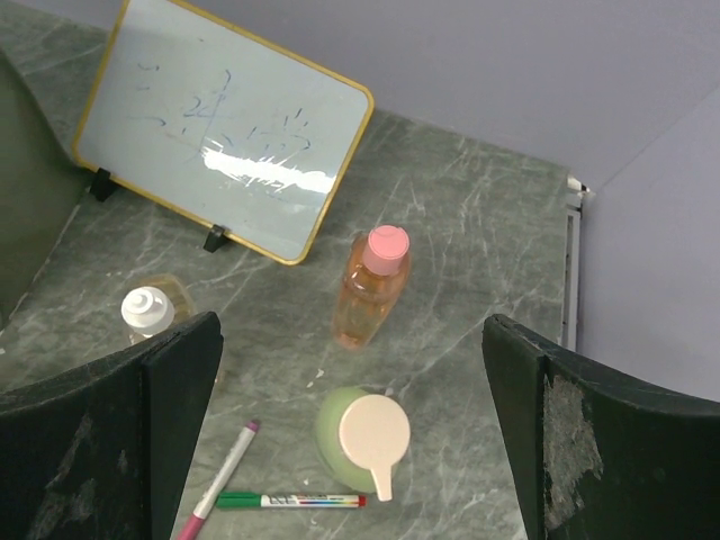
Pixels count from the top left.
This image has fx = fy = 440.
**Left or right of the gripper: the pink-capped marker at (x=198, y=516)?
(A) right (B) left**
(B)

**Camera distance of the pink-capped marker at (x=198, y=516)?
(A) 40.1 centimetres (B) 23.9 centimetres (C) 67.2 centimetres (D) 14.3 centimetres**
(A)

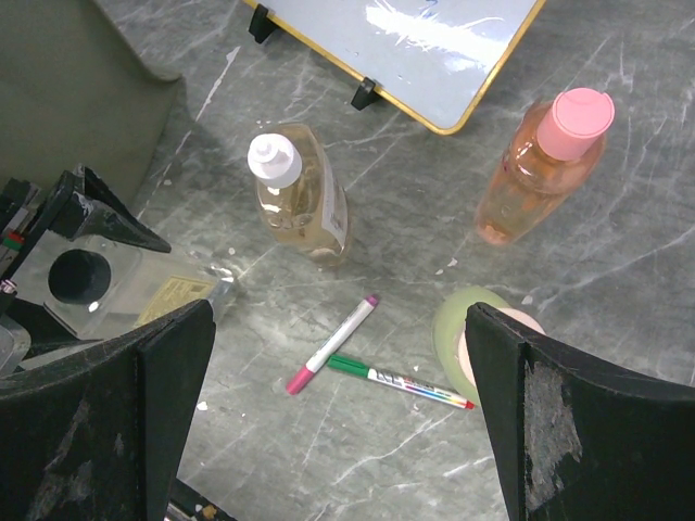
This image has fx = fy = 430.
**Left or right of the gripper: the orange pink-capped bottle at (x=556, y=149)?
(A) left (B) right**
(B)

**Camera distance of the orange pink-capped bottle at (x=556, y=149)?
(A) 3.6 centimetres (B) 6.7 centimetres (C) 12.6 centimetres (D) 23.6 centimetres**
(D)

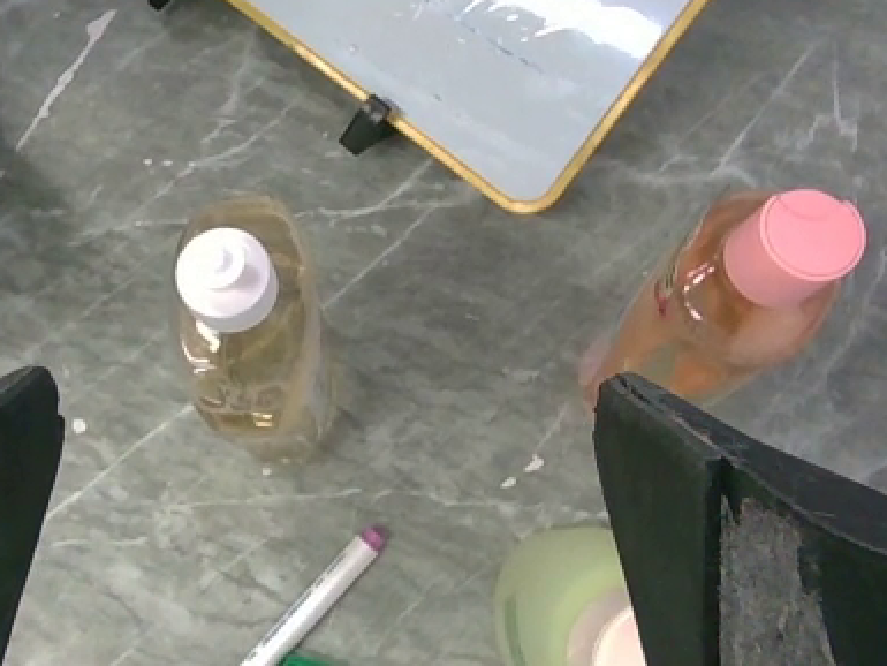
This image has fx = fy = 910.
**Left or right of the gripper: the orange bottle at (x=745, y=289)?
(A) right (B) left**
(A)

**Camera distance of the orange bottle at (x=745, y=289)?
(A) 3.0 centimetres (B) 28.4 centimetres (C) 6.4 centimetres (D) 13.5 centimetres**
(B)

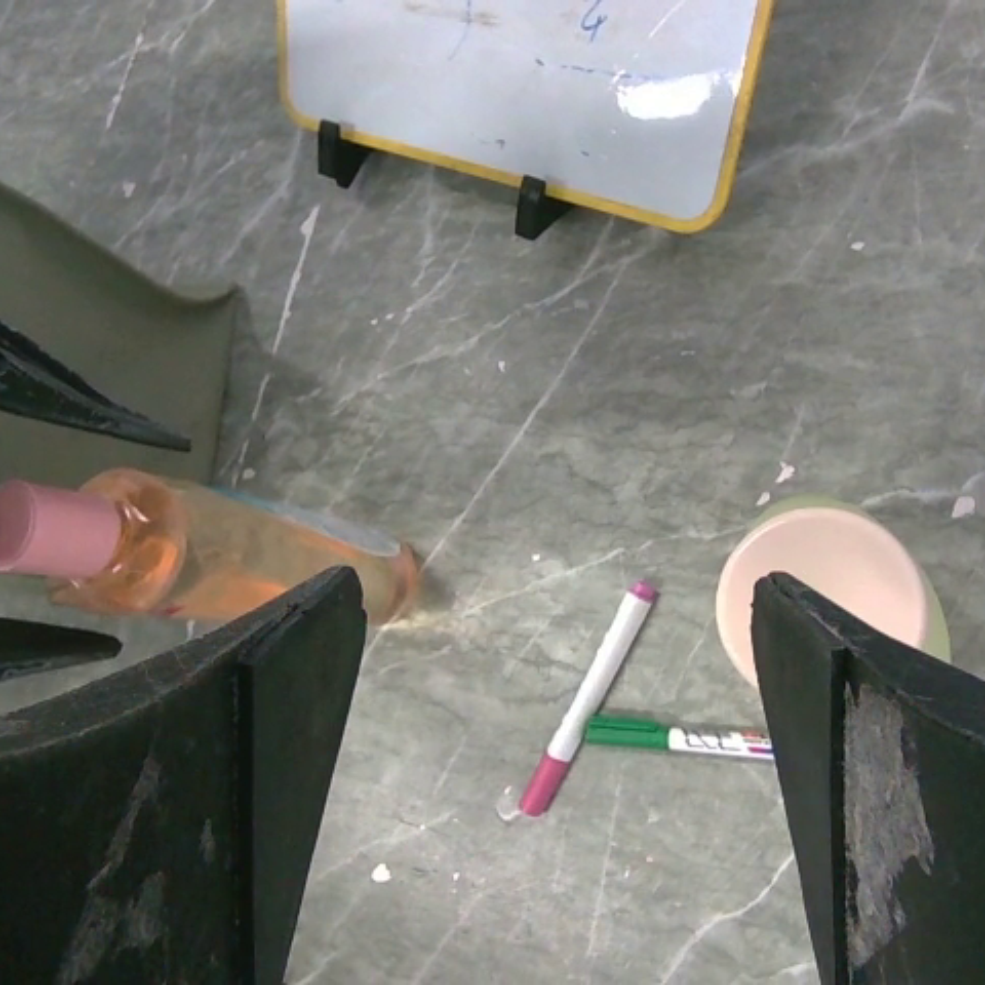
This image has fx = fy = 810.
**Left or right of the gripper: the orange bottle at (x=132, y=542)?
(A) right (B) left**
(B)

**Camera distance of the orange bottle at (x=132, y=542)?
(A) 48.3 centimetres (B) 28.4 centimetres**
(B)

